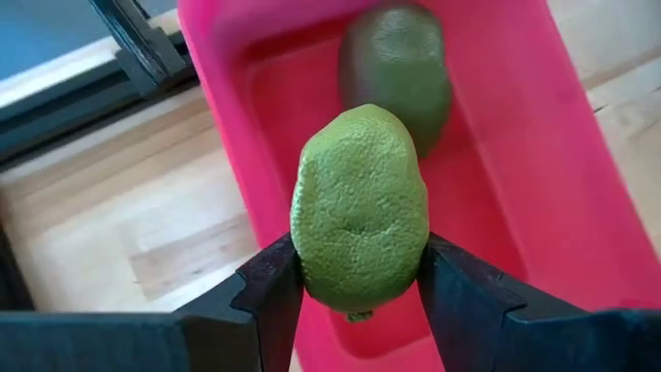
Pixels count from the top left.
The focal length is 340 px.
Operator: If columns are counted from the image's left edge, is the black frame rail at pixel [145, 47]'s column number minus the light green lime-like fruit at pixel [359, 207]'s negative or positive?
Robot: Negative
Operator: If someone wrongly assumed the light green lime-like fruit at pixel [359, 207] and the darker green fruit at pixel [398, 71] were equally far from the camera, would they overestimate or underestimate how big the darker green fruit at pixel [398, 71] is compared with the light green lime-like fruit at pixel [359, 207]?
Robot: Underestimate
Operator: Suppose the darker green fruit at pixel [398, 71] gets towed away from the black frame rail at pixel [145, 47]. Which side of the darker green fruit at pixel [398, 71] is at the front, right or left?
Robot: Right
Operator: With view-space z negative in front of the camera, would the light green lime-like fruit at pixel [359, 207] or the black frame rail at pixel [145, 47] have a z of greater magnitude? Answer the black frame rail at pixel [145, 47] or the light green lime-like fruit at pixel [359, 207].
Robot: The black frame rail
